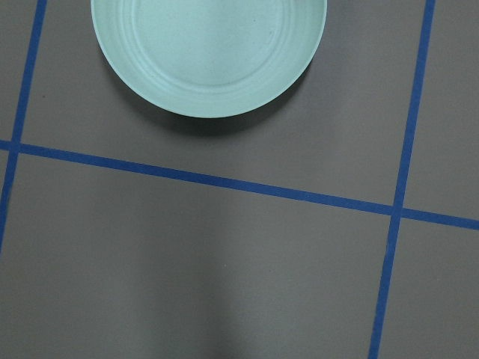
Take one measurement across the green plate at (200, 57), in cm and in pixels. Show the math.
Actual size ≈ 19.7 cm
Edge pixels: (107, 58), (310, 58)
Apparent size = 310 − 107 = 203 px
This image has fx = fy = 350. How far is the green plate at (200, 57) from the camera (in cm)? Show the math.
Depth = focal length × actual size / apparent size = 350 × 19.7 / 203 = 34.0 cm
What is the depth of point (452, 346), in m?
0.362
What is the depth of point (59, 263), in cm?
36.2
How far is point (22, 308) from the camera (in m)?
0.361
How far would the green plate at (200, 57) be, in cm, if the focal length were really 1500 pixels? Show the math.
Depth = focal length × actual size / apparent size = 1500 × 19.7 / 203 = 145.6 cm
